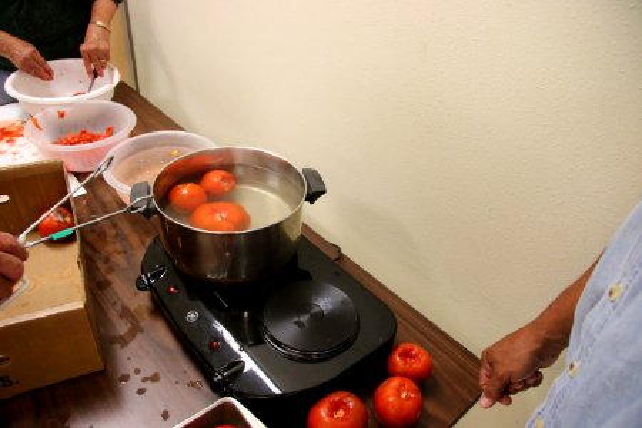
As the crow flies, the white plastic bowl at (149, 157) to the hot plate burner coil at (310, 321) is 62 cm.
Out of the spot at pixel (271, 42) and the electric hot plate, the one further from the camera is the spot at pixel (271, 42).
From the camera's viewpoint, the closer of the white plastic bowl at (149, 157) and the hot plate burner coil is the hot plate burner coil.
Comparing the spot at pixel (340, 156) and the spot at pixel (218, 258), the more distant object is the spot at pixel (340, 156).
